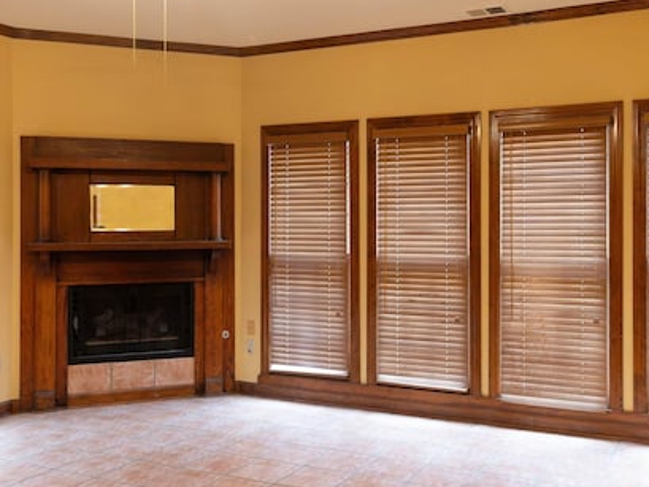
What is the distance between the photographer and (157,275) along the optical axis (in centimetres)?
553

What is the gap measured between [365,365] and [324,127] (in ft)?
5.84

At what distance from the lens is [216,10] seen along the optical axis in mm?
4705

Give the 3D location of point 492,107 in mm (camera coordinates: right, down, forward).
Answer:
(1132, -919, 4789)

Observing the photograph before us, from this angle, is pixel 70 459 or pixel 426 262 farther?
pixel 426 262

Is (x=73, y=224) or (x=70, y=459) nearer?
(x=70, y=459)

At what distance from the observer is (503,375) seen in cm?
483

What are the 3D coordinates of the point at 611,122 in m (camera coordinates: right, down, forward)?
(1.80, -0.75, 4.42)

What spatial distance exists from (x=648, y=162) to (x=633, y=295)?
2.70ft

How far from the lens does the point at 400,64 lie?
510 cm

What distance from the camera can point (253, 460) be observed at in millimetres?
4203

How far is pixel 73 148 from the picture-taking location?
528 centimetres

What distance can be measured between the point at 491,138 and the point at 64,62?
312cm

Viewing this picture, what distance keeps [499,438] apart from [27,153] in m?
3.77

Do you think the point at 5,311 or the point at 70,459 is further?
the point at 5,311

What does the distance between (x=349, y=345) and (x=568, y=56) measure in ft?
8.26

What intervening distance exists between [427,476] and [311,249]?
2.08 m

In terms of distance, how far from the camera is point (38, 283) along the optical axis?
17.3 feet

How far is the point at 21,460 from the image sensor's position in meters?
4.22

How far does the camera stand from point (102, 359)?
548 cm

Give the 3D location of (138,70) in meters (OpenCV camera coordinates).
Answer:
(-1.41, -1.32, 5.52)
